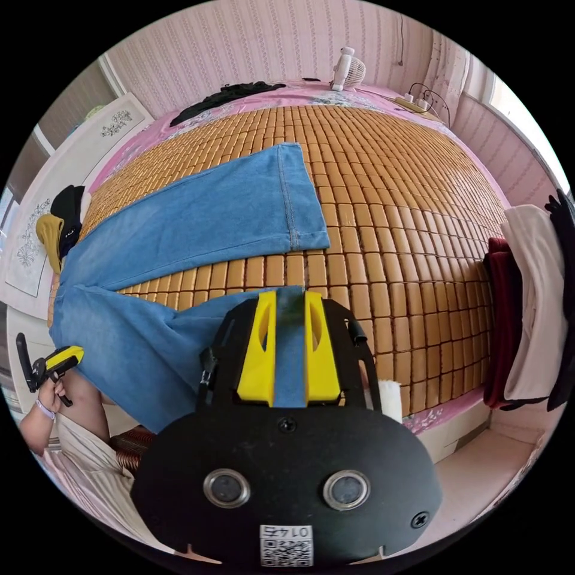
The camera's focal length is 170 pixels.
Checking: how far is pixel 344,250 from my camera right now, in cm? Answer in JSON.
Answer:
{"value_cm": 19.9}
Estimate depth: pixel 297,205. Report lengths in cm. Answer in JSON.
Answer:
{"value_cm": 21.7}
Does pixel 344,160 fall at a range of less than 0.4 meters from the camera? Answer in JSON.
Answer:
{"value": true}
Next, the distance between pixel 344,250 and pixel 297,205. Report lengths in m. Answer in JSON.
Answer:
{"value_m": 0.091}
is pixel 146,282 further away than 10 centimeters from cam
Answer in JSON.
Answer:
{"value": true}
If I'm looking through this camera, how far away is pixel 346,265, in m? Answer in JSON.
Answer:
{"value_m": 0.196}
